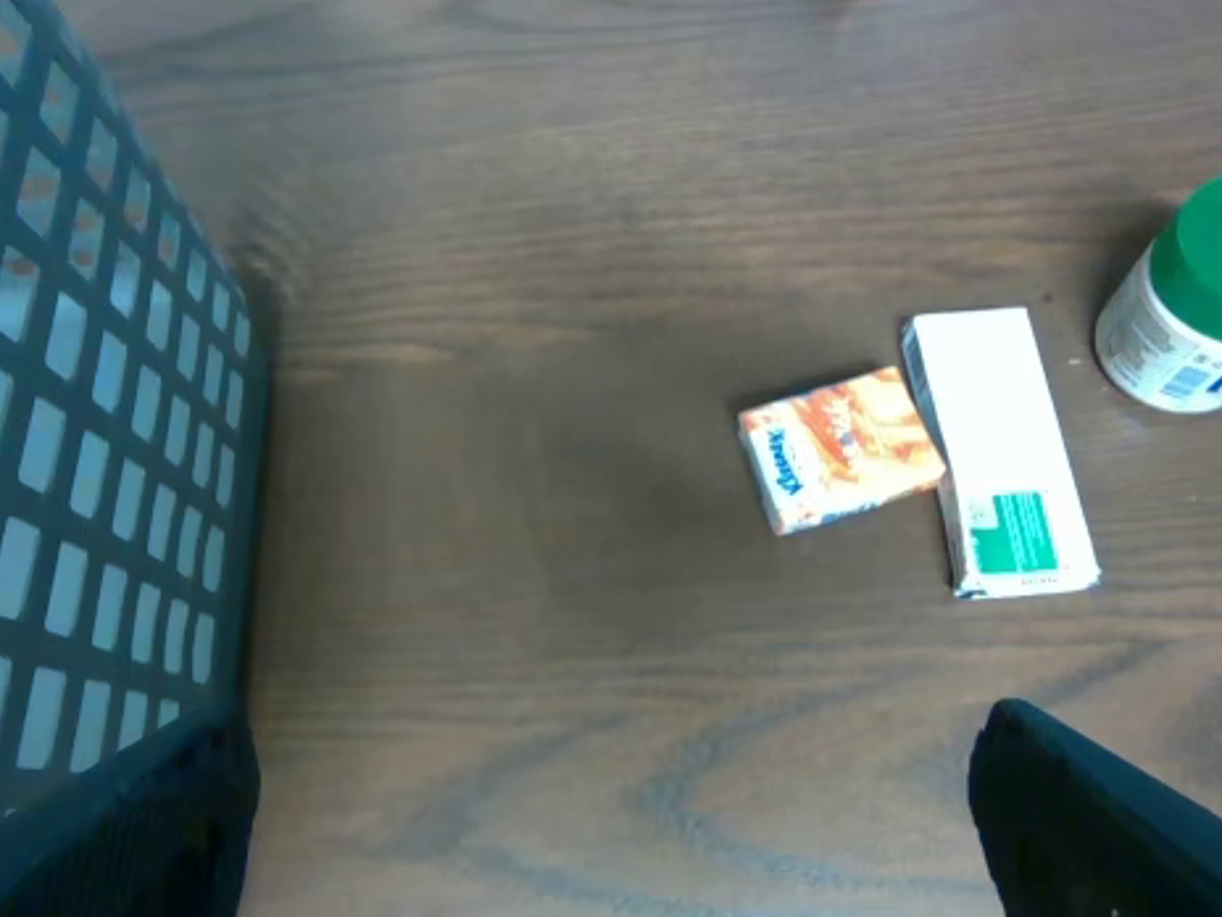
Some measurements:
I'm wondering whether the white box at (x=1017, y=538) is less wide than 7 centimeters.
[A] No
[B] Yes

[B]

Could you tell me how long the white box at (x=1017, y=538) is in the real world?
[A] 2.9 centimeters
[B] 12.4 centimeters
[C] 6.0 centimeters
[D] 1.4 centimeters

[B]

